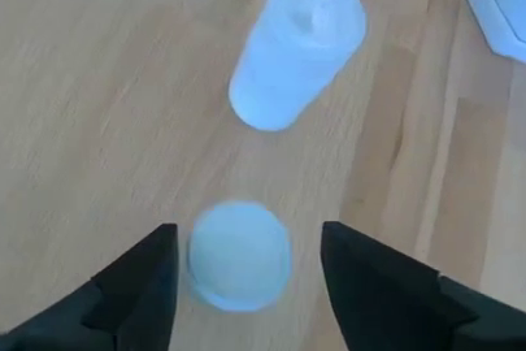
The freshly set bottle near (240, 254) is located 0.3 inches from the end effector's fingertips.
